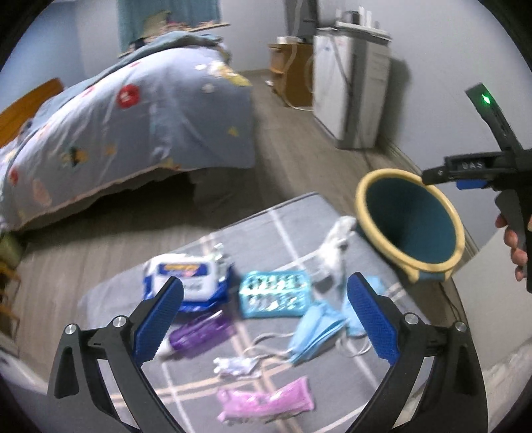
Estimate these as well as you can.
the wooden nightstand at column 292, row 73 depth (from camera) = 1146 mm
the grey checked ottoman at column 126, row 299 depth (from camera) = 270 mm
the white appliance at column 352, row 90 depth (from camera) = 696 mm
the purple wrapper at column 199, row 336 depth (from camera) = 220 mm
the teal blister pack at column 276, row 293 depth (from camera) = 271 mm
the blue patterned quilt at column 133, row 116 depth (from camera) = 433 mm
